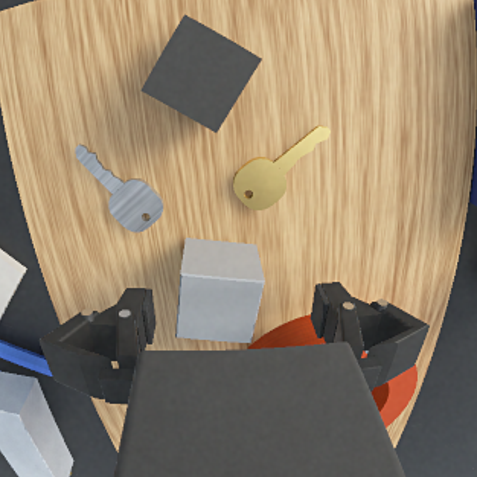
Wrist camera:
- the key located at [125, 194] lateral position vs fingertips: 5 centimeters left
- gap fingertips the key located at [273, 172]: 6 centimeters
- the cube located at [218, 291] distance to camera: 14 centimeters
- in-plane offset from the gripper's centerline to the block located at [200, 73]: 1 centimeter left, 10 centimeters up
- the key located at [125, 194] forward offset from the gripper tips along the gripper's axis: 2 centimeters
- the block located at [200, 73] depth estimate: 12 centimeters
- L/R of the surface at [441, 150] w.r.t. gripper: Right
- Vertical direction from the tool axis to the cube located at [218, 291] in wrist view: Up
